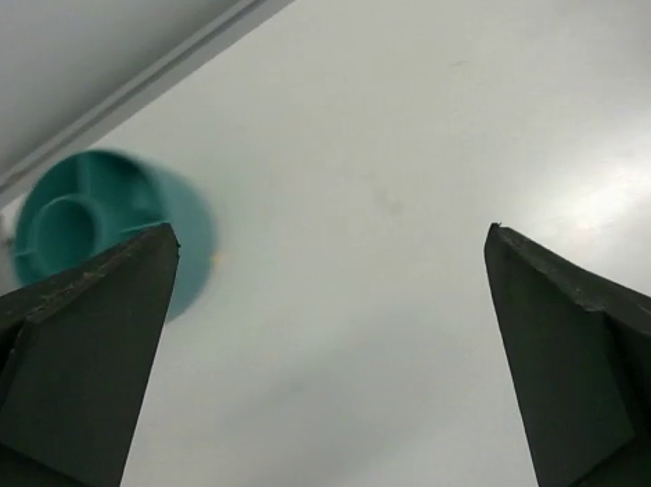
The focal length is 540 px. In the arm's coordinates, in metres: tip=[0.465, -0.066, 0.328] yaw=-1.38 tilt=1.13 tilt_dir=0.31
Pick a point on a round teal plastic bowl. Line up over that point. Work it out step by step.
Round teal plastic bowl: pixel (83, 208)
Going straight down, the gripper lands at: (446, 284)
Error right in the picture ≈ -0.277 m
Error up in the picture ≈ 0.064 m
Picture right, in the arm's axes = (cos(yaw), sin(yaw)) = (cos(-1.38), sin(-1.38)) = (0.190, -0.982)
Picture up, in the arm's axes = (-sin(yaw), cos(yaw)) = (0.982, 0.190)
Move = error right * picture right + error up * picture up = -0.277 * (0.190, -0.982) + 0.064 * (0.982, 0.190) = (0.010, 0.284) m
Target = tip + move = (0.465, -0.066) + (0.010, 0.284) = (0.475, 0.218) m
Length of the move = sqrt(0.010^2 + 0.284^2) = 0.284 m
Already lined up (within 0.02 m)? 0.284 >= 0.02, so no
